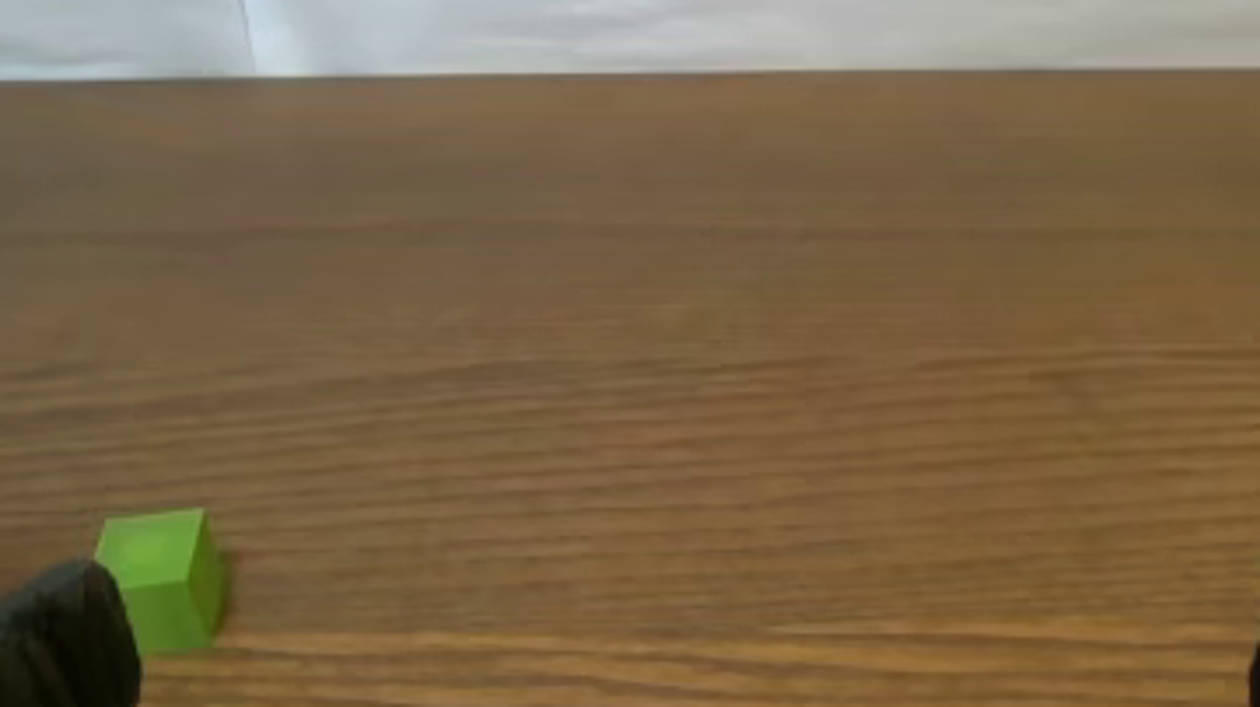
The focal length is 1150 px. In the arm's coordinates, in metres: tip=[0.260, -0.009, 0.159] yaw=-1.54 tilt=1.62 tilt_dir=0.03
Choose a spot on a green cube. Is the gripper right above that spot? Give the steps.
Green cube: at (162, 582)
Where the gripper would land: below the picture
Gap right in the picture ≈ -0.147 m
Gap up in the picture ≈ 0.131 m
Picture right, in the arm's axes = (cos(yaw), sin(yaw)) = (cos(-1.54), sin(-1.54)) = (0.031, -1.000)
Picture up, in the arm's axes = (-sin(yaw), cos(yaw)) = (1.000, 0.031)
Move = gap right · picture right + gap up · picture up = -0.147 · (0.031, -1.000) + 0.131 · (1.000, 0.031) = (0.126, 0.151) m
New position = tip + move = (0.260, -0.009) + (0.126, 0.151) = (0.386, 0.142) m
Distance to move = √(0.126² + 0.151²) = 0.197 m
Lined up (within 0.02 m)? 0.197 ≥ 0.02, so no
